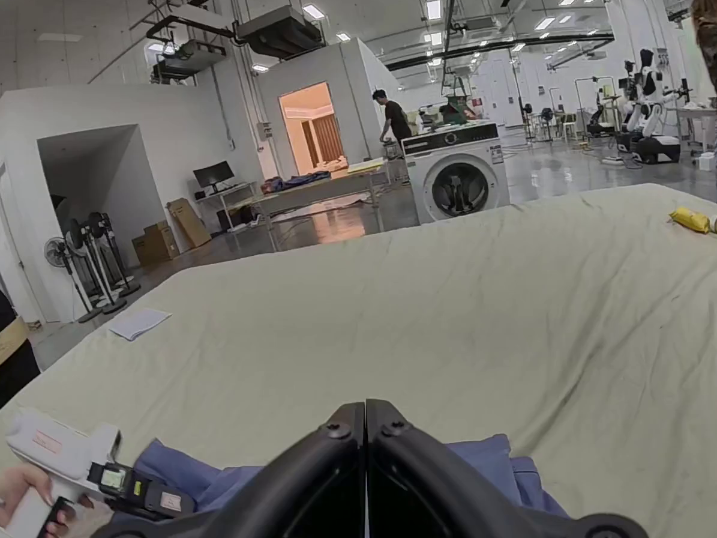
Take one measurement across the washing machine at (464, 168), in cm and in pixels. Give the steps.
Real span ≈ 58.6 cm
Edges: (410, 180), (503, 160)
Span in pixels = sqrt((503 - 410)^2 + (180 - 160)^2) = 95 px
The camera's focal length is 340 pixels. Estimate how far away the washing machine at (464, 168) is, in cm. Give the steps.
Depth = focal length * real span / span in pixels = 340 * 58.6 / 95 = 209.7 cm
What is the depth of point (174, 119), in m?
5.261
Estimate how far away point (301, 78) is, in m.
6.467
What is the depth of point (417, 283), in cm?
72.6
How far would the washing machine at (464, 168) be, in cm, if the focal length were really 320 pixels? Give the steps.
Depth = focal length * real span / span in pixels = 320 * 58.6 / 95 = 197.4 cm
